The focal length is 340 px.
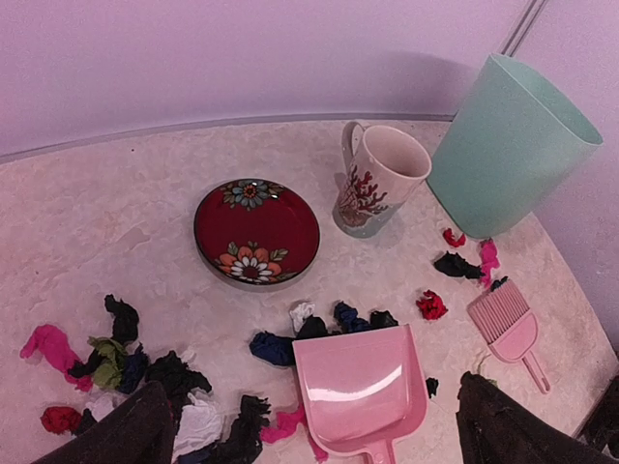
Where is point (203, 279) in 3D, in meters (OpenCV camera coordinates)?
(-0.124, 0.055, 0.382)

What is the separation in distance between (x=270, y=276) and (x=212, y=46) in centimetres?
34.9

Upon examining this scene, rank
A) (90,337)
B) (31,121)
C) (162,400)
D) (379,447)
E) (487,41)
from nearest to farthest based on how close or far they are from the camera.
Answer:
(162,400) → (90,337) → (379,447) → (31,121) → (487,41)

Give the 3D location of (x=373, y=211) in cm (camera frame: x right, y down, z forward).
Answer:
(7.9, -2.7, 42.4)

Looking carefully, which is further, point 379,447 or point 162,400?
point 379,447

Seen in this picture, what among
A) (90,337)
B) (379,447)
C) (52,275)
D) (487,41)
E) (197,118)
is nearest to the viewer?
(90,337)

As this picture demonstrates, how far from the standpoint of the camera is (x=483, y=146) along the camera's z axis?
45.5cm

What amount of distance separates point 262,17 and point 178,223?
0.325 m

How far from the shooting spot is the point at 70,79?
1.235ft

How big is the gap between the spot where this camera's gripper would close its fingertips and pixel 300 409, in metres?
0.261

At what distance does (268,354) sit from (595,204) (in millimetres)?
736

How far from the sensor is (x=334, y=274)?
0.435 metres

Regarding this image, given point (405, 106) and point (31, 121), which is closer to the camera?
point (31, 121)

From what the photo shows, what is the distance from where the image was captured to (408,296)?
1.458 ft

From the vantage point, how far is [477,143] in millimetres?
464

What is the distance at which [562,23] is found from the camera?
0.524m

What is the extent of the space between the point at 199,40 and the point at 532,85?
575 mm

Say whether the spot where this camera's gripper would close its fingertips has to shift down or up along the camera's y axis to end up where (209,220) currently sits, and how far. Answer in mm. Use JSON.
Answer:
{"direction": "up", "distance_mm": 66}

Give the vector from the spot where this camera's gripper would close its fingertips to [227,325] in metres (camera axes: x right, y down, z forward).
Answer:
(-0.092, 0.051, 0.265)

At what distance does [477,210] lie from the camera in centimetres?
50.8

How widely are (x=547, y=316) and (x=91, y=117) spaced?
844mm

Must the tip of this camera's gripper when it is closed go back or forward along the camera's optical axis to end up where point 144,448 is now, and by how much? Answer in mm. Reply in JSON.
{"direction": "back", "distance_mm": 19}

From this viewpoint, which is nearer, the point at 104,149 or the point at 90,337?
the point at 90,337

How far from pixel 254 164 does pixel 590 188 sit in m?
0.706

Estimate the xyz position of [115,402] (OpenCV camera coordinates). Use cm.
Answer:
(-19.2, 16.7, 27.0)

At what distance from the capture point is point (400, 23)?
52.9 centimetres

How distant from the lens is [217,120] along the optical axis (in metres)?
0.562
